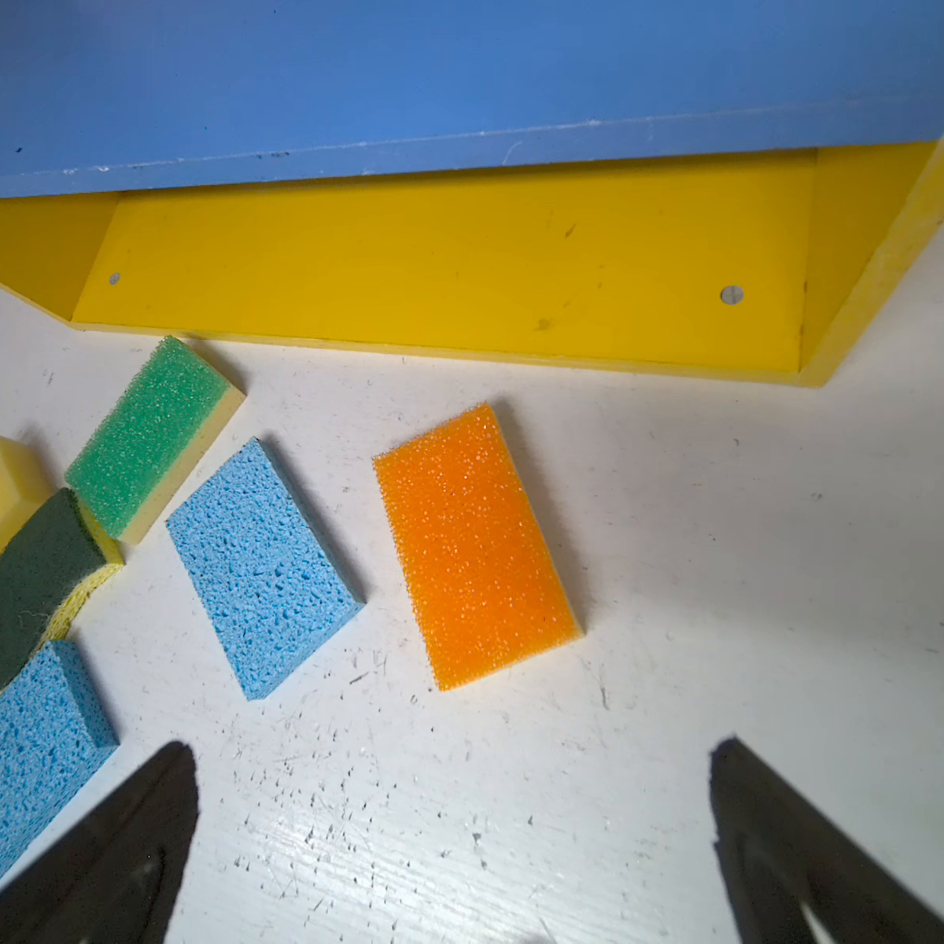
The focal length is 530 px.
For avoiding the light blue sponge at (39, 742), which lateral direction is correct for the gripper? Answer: right
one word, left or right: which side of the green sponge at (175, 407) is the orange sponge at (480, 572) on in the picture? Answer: right
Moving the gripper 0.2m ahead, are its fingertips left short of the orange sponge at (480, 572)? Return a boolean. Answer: false
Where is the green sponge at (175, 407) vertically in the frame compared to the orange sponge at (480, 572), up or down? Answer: up
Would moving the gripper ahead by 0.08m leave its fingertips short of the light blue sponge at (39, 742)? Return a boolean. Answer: true
